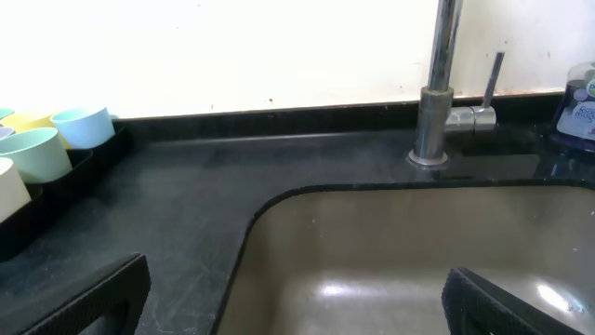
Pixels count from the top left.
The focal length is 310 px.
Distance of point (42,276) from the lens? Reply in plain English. The range from the camera to point (42,276) is 30.2 centimetres.
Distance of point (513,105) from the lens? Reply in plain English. The range from the camera to point (513,105) is 45.1 centimetres.
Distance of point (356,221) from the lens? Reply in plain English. The range from the camera to point (356,221) is 40.5 centimetres.
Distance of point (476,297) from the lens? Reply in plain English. The range from the camera to point (476,297) is 8.2 centimetres.
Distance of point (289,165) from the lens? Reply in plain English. The range from the camera to point (289,165) is 43.2 centimetres.
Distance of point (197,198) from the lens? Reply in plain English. The range from the camera to point (197,198) is 38.8 centimetres.
